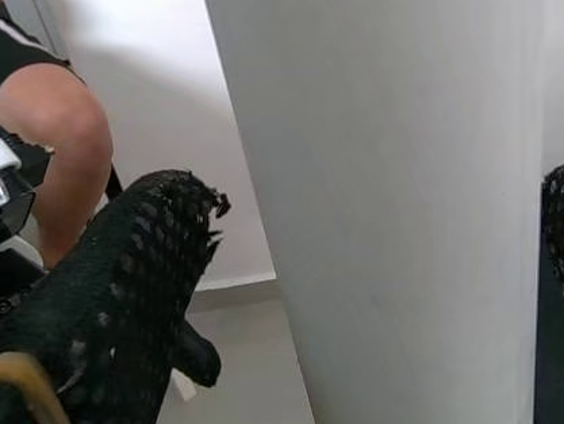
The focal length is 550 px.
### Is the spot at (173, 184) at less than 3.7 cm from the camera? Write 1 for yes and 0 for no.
0

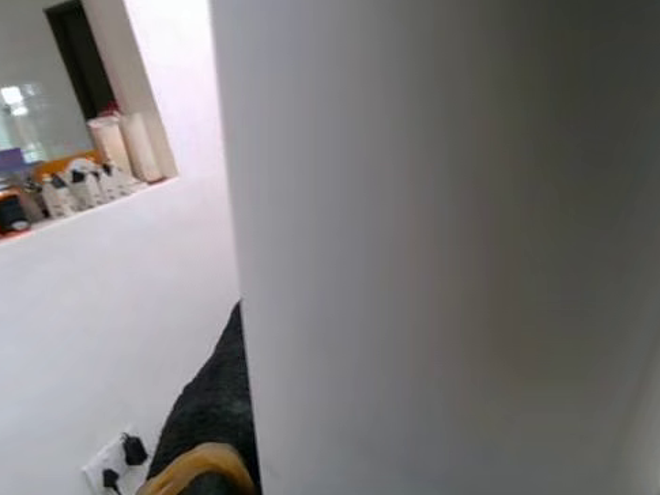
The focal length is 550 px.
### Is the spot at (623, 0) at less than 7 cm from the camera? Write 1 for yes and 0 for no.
1

